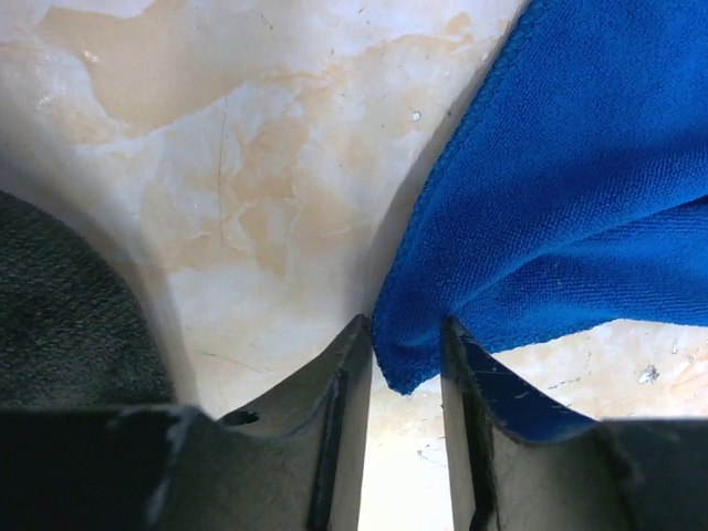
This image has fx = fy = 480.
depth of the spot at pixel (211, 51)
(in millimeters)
Around 120mm.
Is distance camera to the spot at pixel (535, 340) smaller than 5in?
No.
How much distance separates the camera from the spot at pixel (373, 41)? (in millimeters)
Around 124mm.
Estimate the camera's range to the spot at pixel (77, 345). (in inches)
Around 4.6in.
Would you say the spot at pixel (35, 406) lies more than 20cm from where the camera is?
No.
